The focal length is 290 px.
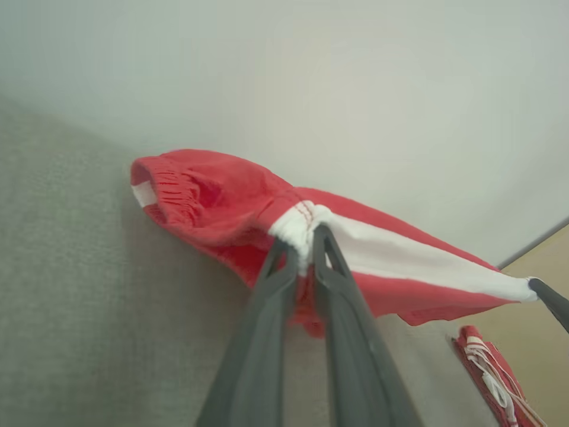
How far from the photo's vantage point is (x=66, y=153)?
20.7cm

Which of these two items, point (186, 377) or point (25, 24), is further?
point (25, 24)

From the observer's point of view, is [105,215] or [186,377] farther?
[105,215]

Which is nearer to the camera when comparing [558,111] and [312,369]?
[312,369]

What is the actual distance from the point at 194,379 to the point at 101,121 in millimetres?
382

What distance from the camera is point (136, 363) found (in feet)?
0.44

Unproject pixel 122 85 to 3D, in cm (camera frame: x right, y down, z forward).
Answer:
(-20.8, -16.5, 37.2)

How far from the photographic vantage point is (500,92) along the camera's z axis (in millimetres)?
555

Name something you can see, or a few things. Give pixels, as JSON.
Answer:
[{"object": "garment", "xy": [209, 201]}]

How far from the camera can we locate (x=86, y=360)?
121 millimetres

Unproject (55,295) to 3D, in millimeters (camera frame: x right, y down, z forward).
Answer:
(-107, 38, 131)

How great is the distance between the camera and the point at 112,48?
0.34 metres

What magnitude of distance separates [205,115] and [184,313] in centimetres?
33.4

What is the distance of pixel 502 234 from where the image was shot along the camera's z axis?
94.6 cm

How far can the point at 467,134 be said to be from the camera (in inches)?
24.03

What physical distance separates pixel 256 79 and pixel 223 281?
0.32m

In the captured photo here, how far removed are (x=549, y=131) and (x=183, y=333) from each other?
91.1cm

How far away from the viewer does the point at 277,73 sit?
1.382ft
